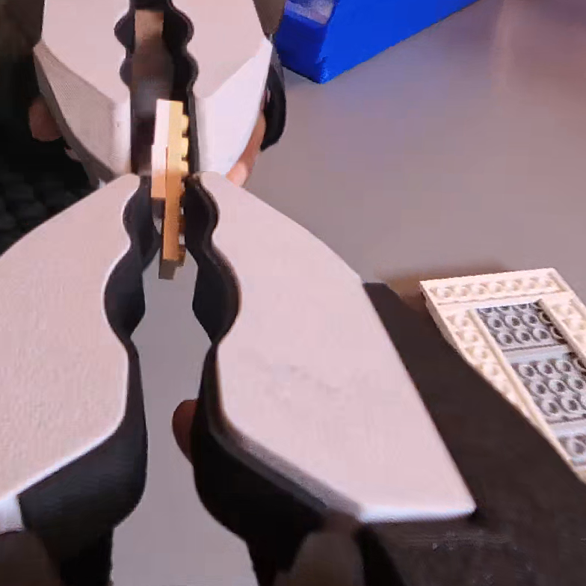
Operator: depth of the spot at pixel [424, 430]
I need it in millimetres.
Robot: The camera is 79 mm from the spot at pixel [424, 430].
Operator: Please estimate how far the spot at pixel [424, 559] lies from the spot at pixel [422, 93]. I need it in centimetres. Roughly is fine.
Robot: Approximately 40 cm.
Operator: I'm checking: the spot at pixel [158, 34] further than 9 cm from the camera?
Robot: Yes
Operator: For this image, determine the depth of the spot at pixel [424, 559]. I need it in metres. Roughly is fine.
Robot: The depth is 0.07 m.
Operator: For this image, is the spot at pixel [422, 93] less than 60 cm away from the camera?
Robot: Yes
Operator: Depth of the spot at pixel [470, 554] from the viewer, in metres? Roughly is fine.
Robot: 0.07 m.
